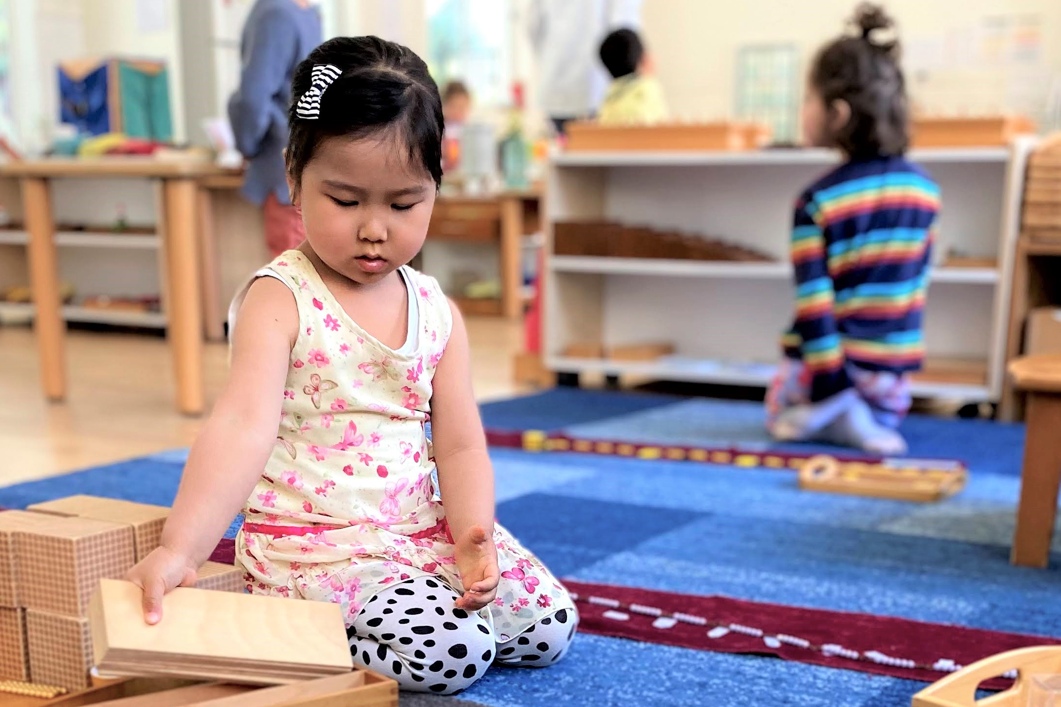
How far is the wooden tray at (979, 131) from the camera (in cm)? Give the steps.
Endpoints: (911, 133), (1032, 130)
Real span ≈ 32.3 cm
Span in the image = √((1032 - 911)² + (133 - 130)²) = 121 px
Focal length ≈ 1360 px
Distance from the camera = focal length · real span / span in the image = 1360 · 32.3 / 121 = 363.0 cm
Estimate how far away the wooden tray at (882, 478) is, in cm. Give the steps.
Endpoints: (798, 475), (965, 482)
Real span ≈ 32.8 cm
Span in the image = √((965 - 798)² + (482 - 475)²) = 167 px
Distance from the camera = focal length · real span / span in the image = 1360 · 32.8 / 167 = 267.1 cm
